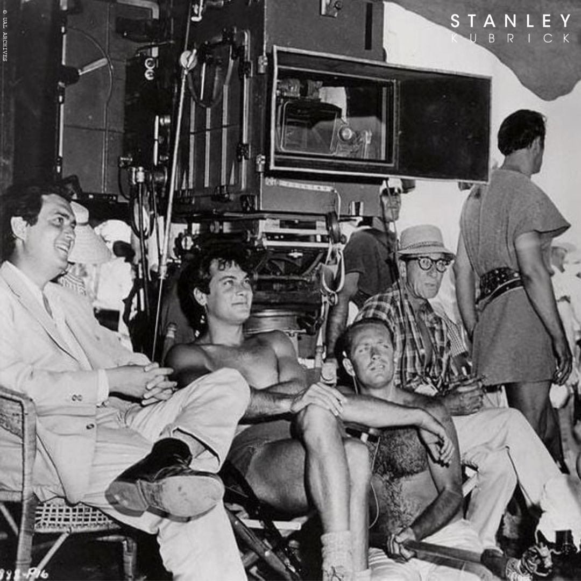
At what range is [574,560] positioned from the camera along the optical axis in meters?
2.83

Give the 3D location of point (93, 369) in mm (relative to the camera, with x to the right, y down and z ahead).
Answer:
(-647, 260, 2947)

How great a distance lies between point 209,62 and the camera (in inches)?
143

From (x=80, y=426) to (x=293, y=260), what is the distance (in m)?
1.35

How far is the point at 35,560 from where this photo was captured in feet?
10.4

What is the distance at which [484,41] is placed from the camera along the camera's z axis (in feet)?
13.5

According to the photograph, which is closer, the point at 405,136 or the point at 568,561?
the point at 568,561

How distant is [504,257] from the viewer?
12.7 ft

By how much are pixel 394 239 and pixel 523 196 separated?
60 cm

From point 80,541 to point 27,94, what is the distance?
5.90ft

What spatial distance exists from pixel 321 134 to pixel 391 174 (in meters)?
0.33

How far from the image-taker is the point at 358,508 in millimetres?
2764

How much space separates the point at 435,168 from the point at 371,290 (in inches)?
24.8

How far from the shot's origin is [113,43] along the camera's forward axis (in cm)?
385

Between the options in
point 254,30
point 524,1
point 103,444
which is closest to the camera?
point 103,444

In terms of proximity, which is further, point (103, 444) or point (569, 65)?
point (569, 65)

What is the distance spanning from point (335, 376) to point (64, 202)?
1343 millimetres

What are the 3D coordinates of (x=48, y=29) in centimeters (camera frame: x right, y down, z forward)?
(-98, -106, 364)

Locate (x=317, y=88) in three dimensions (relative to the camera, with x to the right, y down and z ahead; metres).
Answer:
(0.11, -0.80, 3.56)

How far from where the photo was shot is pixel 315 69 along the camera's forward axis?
135 inches

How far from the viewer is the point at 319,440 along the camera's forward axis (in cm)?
278

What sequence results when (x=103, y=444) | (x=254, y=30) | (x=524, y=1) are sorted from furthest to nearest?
(x=524, y=1) > (x=254, y=30) > (x=103, y=444)

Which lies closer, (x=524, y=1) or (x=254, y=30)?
(x=254, y=30)
